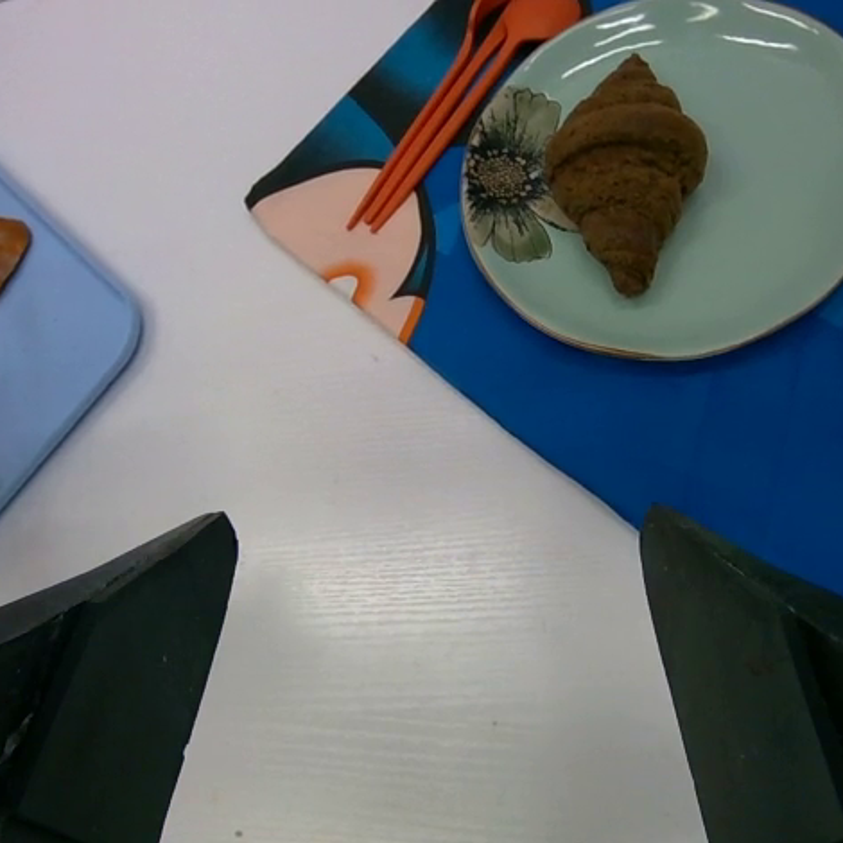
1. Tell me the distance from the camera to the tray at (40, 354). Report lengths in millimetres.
433 mm.
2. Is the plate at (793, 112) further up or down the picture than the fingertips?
In the picture, the plate at (793, 112) appears further up.
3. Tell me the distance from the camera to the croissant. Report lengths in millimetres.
307 mm.
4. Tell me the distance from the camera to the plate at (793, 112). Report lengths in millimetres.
330 mm.
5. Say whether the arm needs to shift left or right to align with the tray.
My answer: left.
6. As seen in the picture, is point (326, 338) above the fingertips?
Yes.
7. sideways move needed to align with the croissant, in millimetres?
From here, 78 mm to the right.
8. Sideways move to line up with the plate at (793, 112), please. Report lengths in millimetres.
Around 163 mm to the right.
